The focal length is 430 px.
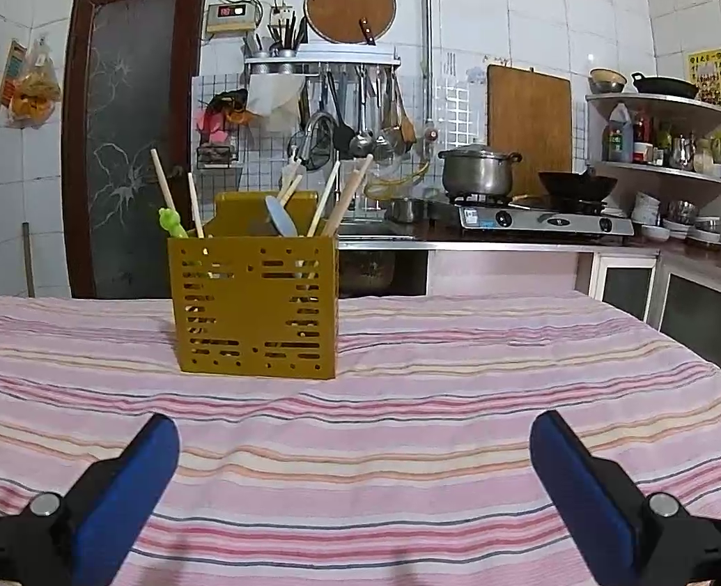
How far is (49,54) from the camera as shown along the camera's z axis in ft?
4.36

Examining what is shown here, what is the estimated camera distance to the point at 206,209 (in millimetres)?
1636

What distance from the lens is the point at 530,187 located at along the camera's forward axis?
68.21 inches

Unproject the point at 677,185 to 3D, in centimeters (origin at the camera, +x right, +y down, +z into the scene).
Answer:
(153.8, -51.4, 161.9)

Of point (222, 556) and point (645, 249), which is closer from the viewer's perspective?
point (222, 556)

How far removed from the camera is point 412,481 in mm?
248

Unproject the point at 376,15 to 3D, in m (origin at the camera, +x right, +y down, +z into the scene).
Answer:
(0.070, -1.126, 1.488)

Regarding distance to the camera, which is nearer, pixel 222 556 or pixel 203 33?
pixel 222 556

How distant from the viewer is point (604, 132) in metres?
1.70

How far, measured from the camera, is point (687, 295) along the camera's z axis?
117.9cm

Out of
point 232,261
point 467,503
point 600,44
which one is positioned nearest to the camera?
point 467,503

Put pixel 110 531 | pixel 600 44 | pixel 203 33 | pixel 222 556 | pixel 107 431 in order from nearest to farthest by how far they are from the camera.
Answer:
pixel 110 531, pixel 222 556, pixel 107 431, pixel 203 33, pixel 600 44

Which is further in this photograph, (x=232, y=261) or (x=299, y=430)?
(x=232, y=261)

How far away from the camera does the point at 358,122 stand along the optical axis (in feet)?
5.04

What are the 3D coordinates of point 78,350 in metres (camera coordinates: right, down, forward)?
(-0.313, 0.064, 0.400)

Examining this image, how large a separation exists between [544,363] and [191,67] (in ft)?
5.55

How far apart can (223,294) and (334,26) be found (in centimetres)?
154.3

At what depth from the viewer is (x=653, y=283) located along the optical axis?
132.5 cm

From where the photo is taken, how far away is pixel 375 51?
1.51 meters

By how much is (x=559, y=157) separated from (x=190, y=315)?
5.973 ft

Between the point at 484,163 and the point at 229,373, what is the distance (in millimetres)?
1170

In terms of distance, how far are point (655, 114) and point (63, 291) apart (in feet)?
9.49

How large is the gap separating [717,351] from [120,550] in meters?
1.60
